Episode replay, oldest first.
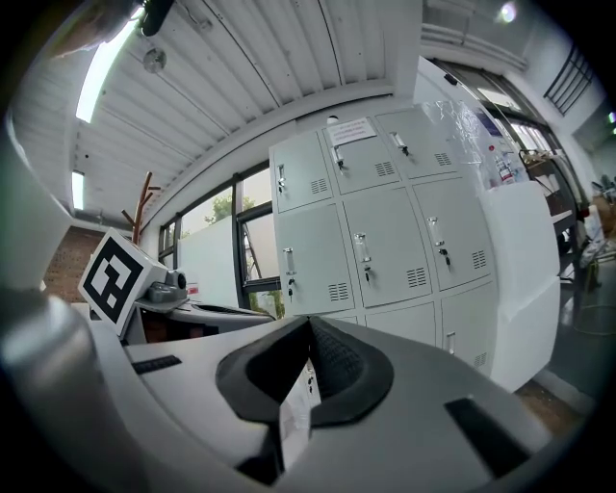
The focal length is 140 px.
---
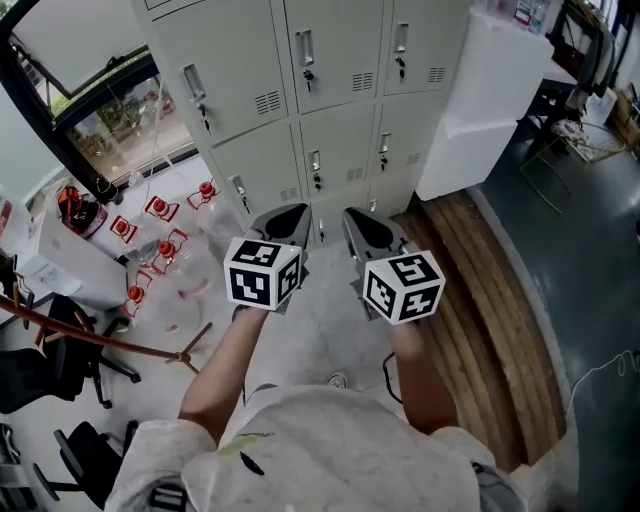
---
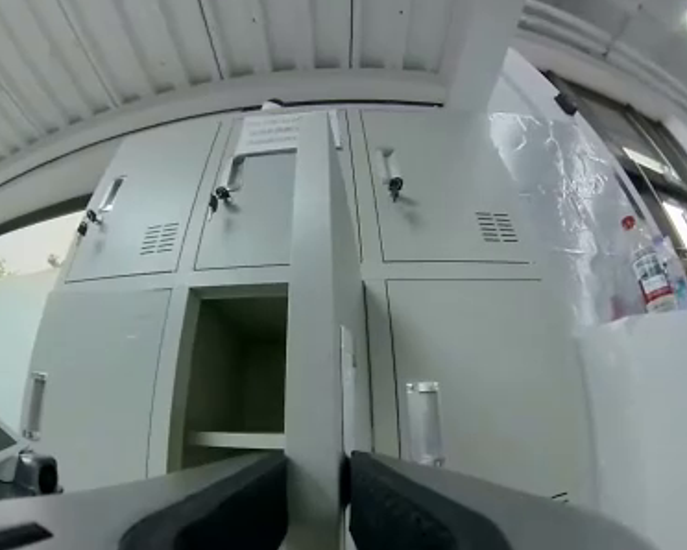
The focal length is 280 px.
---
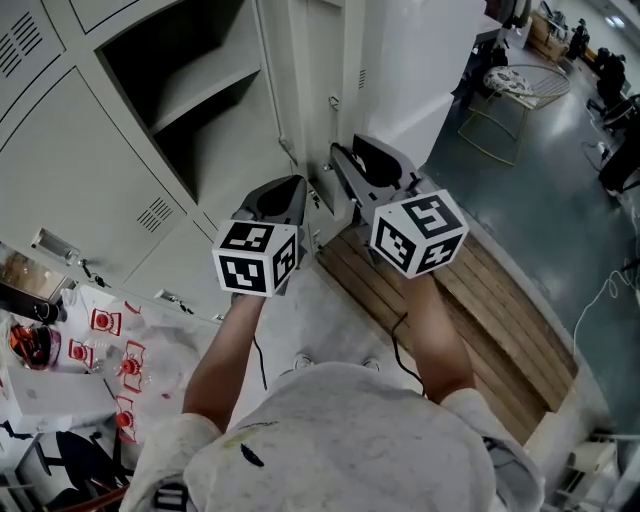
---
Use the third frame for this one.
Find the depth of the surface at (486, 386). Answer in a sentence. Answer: Measured from the camera, the surface at (486, 386) is 32.8 cm away.
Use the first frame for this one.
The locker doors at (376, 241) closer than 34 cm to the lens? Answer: no
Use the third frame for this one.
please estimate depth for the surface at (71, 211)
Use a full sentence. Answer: The camera's distance to the surface at (71, 211) comes out to 150.2 cm.
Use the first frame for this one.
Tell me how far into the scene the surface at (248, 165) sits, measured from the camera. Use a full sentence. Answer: The camera's distance to the surface at (248, 165) comes out to 170.8 cm.
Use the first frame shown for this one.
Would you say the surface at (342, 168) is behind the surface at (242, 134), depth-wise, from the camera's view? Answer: no
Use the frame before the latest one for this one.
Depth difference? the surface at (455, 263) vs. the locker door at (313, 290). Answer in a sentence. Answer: The difference in camera distance, the surface at (455, 263) minus the locker door at (313, 290), is 29.9 cm.
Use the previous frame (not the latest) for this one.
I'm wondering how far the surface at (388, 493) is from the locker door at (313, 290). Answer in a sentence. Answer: The real-world distance between the locker door at (313, 290) and the surface at (388, 493) is approximately 8.4 cm.
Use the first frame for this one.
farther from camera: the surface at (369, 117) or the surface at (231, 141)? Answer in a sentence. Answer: Between the surface at (369, 117) and the surface at (231, 141), the greater distance from the camera belongs to the surface at (231, 141).
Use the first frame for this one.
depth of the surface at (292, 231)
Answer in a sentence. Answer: The camera sees the surface at (292, 231) at a depth of 60.8 cm.
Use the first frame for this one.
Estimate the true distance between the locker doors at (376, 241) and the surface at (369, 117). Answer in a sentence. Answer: The Euclidean distance from the locker doors at (376, 241) to the surface at (369, 117) measures 65.3 cm.
